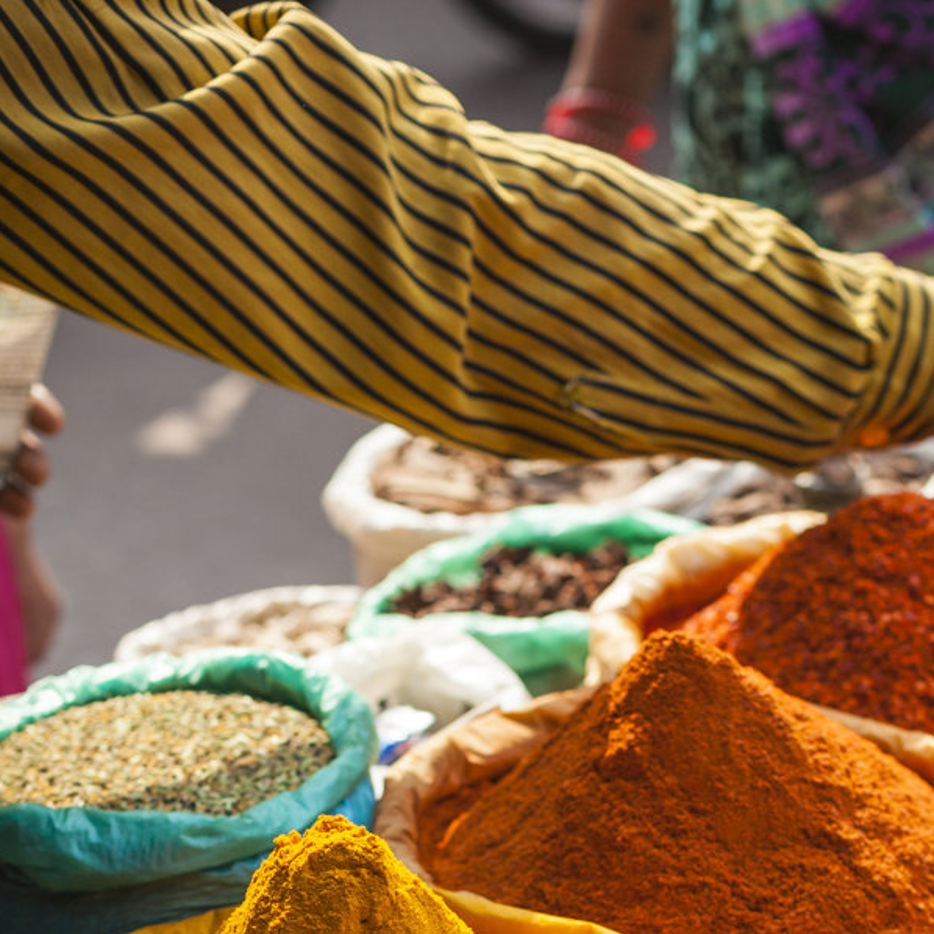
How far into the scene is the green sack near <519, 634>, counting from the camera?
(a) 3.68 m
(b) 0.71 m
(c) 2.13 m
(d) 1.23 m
(c)
